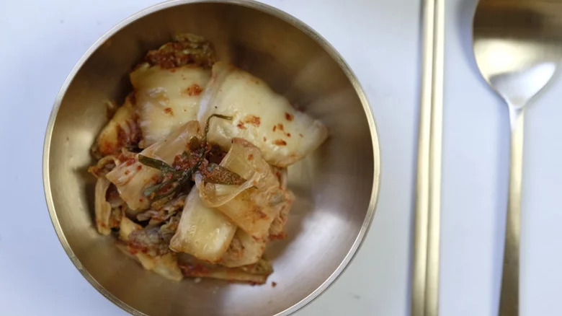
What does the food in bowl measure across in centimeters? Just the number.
9.8
